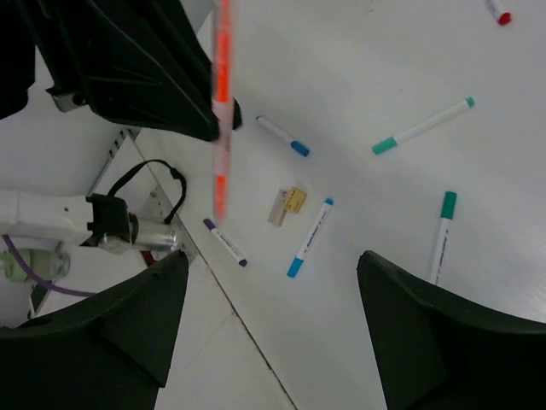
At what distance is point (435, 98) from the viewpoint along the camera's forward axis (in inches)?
15.74

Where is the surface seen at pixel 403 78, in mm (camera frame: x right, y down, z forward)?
(159, -168, 428)

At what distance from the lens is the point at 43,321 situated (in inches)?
2.97

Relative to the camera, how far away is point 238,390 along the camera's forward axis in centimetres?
49.5

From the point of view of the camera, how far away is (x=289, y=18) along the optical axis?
560 mm

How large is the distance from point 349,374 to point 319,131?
32.7 centimetres

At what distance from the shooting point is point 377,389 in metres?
0.39

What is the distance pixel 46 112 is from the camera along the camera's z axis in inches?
28.33

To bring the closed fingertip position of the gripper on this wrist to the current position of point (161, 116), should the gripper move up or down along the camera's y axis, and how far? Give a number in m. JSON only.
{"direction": "up", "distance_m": 0.071}

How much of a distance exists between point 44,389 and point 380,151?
0.42 m

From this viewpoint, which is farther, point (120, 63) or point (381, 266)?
point (120, 63)

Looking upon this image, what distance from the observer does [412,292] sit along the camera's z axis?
95 millimetres

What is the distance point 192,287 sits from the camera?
0.59m

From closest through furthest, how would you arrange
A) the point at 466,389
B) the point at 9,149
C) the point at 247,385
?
the point at 466,389
the point at 247,385
the point at 9,149

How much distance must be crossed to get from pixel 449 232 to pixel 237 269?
12.38 inches

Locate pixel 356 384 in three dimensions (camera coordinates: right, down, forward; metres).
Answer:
(0.093, 0.211, 0.401)

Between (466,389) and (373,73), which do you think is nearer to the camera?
(466,389)

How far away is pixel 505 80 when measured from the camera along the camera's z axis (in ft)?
1.18

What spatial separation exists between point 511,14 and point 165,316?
0.46 meters

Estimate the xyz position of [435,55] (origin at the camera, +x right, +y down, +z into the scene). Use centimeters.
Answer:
(19.2, -18.9, 40.8)

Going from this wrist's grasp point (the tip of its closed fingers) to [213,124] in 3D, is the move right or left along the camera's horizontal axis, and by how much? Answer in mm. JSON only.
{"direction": "left", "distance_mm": 28}

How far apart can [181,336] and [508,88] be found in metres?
0.59

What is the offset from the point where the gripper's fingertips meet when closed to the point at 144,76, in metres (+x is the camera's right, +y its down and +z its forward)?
(-0.064, -0.087, 0.017)

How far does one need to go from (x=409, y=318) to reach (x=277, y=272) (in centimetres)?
40.6

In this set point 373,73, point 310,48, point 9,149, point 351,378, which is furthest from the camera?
point 9,149

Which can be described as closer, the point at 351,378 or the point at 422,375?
the point at 422,375

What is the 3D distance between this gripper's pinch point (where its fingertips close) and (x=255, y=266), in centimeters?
37.7
